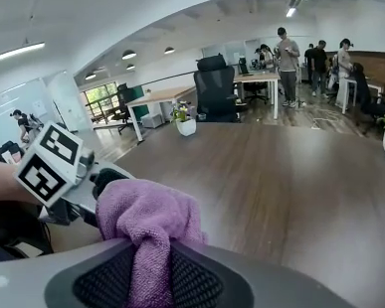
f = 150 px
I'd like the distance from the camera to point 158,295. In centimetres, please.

7.5 cm.

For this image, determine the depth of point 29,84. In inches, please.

102.7 in.

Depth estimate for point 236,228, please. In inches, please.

10.4 in.

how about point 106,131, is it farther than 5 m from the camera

No.

